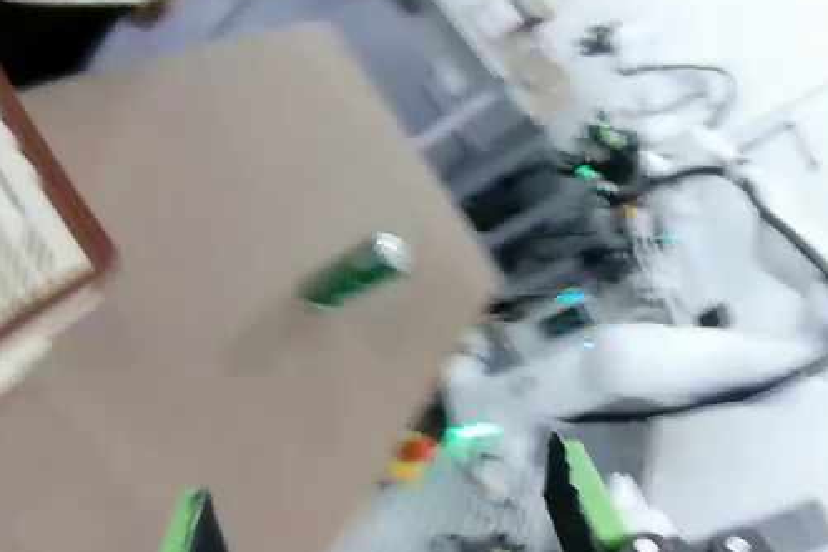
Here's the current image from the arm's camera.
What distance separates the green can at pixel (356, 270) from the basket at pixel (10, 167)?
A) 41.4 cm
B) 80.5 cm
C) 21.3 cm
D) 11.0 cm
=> A)
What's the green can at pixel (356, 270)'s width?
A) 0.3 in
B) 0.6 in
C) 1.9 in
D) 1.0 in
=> C)
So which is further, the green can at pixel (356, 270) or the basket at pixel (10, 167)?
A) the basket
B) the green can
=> B)
